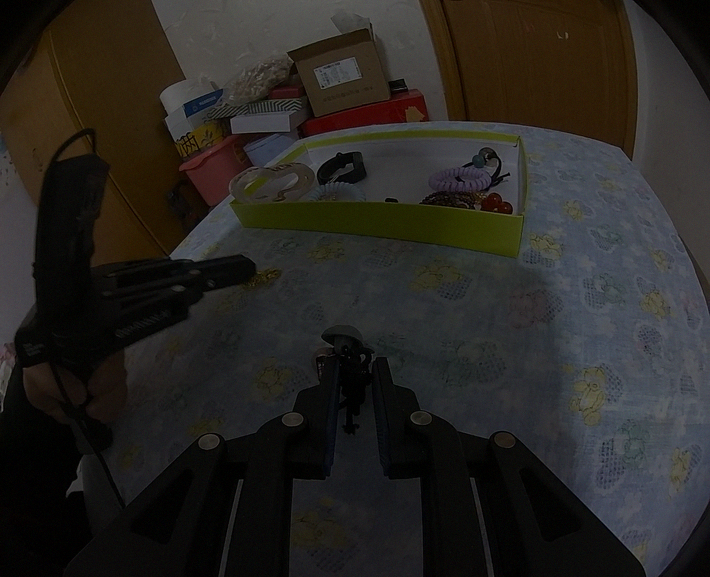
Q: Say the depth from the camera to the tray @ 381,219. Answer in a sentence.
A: The photo places the tray @ 381,219 at a depth of 18.4 cm.
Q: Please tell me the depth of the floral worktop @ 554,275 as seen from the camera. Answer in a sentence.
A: The floral worktop @ 554,275 is at a depth of 13.4 cm.
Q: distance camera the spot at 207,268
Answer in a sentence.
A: The range from the camera to the spot at 207,268 is 16.1 cm.
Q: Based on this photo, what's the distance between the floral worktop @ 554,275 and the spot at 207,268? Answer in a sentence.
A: Between the floral worktop @ 554,275 and the spot at 207,268, the distance is 22.2 cm.
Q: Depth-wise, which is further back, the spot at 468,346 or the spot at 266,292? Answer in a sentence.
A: Of the spot at 468,346 and the spot at 266,292, the camera is farther from the spot at 266,292.
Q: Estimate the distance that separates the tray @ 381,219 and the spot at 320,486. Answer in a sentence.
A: As the crow flies, the tray @ 381,219 to the spot at 320,486 is 16.6 cm.
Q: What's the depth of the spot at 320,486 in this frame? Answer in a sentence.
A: The camera's distance to the spot at 320,486 comes out to 10.3 cm.
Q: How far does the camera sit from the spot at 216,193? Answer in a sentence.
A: The camera is separated from the spot at 216,193 by 82.9 cm.
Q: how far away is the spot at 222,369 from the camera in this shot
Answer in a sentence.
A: The spot at 222,369 appears at a camera distance of 16.3 cm.
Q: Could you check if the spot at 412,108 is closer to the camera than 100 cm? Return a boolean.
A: True
